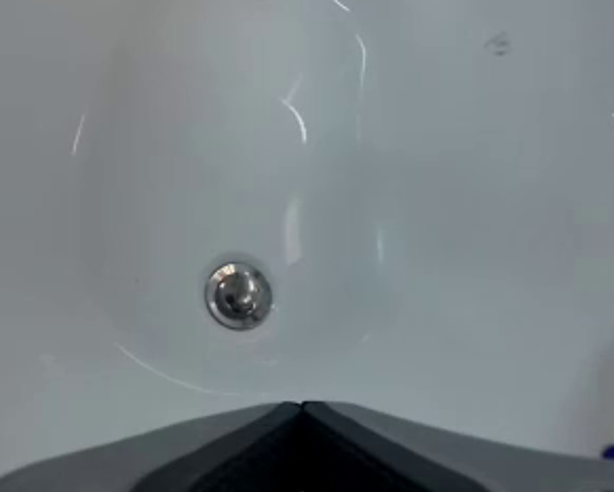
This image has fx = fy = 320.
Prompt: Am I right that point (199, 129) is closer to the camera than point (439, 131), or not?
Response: Yes

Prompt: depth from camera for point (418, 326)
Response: I'd say 312 mm.

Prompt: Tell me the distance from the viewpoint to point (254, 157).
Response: It's roughly 331 mm from the lens.

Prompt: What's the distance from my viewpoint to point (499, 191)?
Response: Roughly 325 mm.

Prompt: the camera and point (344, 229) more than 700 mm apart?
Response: No

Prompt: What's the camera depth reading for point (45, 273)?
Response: Its depth is about 219 mm.

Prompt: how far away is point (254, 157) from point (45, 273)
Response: I get 227 mm.

